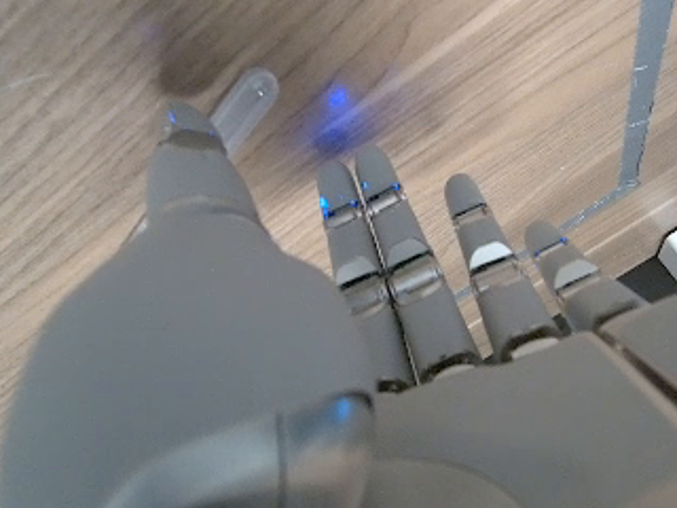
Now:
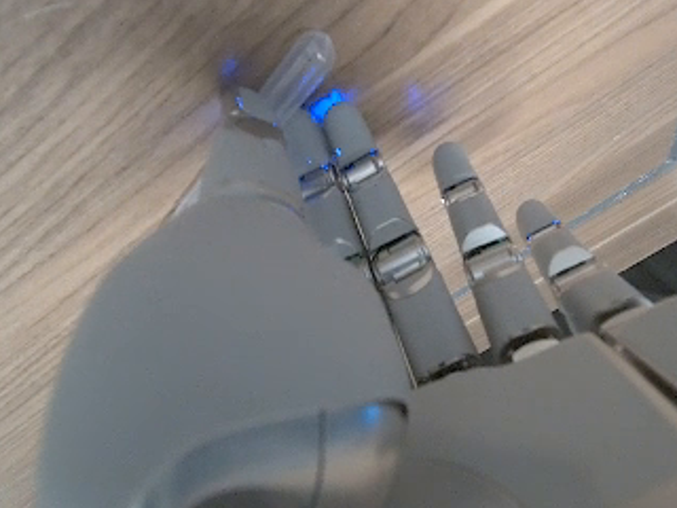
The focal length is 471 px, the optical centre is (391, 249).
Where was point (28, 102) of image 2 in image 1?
[13, 153]
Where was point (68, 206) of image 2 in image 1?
[48, 239]
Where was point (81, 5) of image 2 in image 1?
[58, 74]
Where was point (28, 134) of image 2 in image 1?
[12, 179]
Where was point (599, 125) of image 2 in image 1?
[543, 158]
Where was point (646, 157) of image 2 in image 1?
[595, 185]
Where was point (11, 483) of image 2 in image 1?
out of view
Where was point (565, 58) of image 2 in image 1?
[499, 101]
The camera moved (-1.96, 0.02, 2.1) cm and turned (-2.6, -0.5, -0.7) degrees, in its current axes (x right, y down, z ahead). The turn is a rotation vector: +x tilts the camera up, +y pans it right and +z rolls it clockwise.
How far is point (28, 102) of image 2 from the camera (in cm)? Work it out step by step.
Same point in image 1: (13, 153)
Lens distortion: small, but non-square pixels can throw off triangulation
Estimated depth ≈ 12.2 cm
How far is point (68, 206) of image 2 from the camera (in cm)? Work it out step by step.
Same point in image 1: (48, 239)
Lens distortion: small
Without the rotation = (48, 239) rotated by (2.6, 0.5, 0.7) degrees = (54, 214)
Shift in x = 54 − 68 = -14 px
Pixels from centre = 54 − 391 = -337 px
Depth = (focal length × move right − pixels from centre × move ahead) / shift = (471 × (-1.96) − (-337) × 2.1) / (-14) = (-923.16 − (-707.7)) / (-14) = -215.46 / (-14) = 15.4 cm
